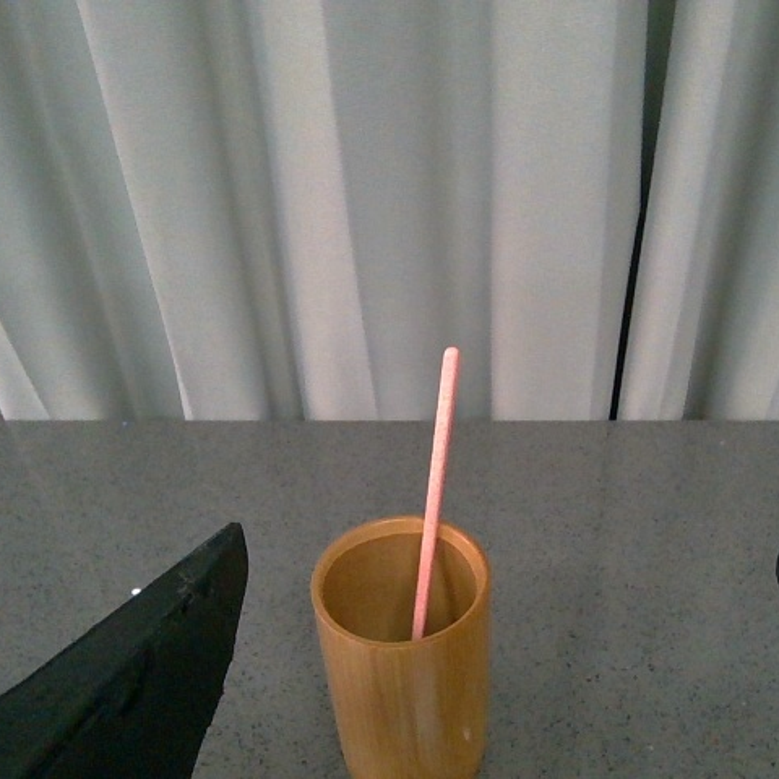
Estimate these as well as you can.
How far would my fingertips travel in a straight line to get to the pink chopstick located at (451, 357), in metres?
0.212
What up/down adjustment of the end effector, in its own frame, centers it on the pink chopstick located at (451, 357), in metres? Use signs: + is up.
-0.068
